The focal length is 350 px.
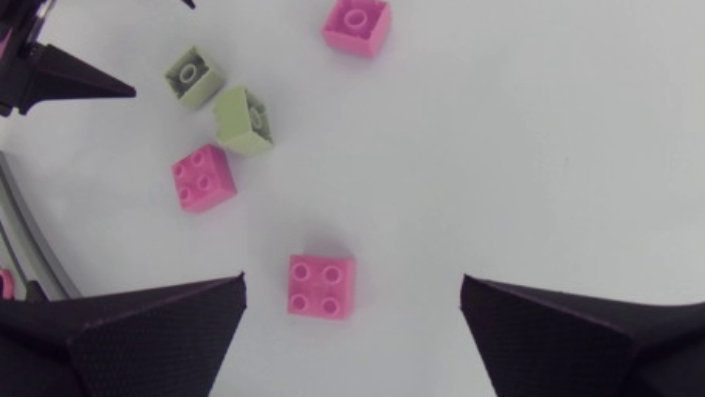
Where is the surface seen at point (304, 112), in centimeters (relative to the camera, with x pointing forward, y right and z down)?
(20.6, -2.9, -5.2)

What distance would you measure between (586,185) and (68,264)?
40.1cm

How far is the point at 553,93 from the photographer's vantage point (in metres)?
0.177

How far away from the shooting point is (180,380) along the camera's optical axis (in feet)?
0.234

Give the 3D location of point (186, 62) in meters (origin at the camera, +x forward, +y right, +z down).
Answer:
(0.215, -0.116, -0.094)

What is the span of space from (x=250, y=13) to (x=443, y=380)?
27.3 cm

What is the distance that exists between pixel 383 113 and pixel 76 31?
0.387 m

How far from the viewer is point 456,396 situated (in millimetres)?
168

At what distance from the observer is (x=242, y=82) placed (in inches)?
8.59

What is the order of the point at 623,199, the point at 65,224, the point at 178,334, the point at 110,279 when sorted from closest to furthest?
1. the point at 178,334
2. the point at 623,199
3. the point at 110,279
4. the point at 65,224

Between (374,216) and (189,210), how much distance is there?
4.37 inches

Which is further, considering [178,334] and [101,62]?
[101,62]

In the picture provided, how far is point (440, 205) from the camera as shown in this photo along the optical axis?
7.22 inches

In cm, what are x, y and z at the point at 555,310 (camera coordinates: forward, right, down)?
(6.4, 4.3, 2.4)

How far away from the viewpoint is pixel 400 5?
20.3cm

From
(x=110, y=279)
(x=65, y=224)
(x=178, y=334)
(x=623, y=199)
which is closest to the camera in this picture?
(x=178, y=334)

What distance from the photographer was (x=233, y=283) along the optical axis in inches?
4.14

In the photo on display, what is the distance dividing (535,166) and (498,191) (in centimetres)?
2.6

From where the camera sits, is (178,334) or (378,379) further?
(378,379)

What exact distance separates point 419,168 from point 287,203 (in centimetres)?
7.7

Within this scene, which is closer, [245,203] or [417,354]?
[417,354]

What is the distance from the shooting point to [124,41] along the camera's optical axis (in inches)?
10.10

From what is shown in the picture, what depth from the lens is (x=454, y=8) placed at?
19.5cm
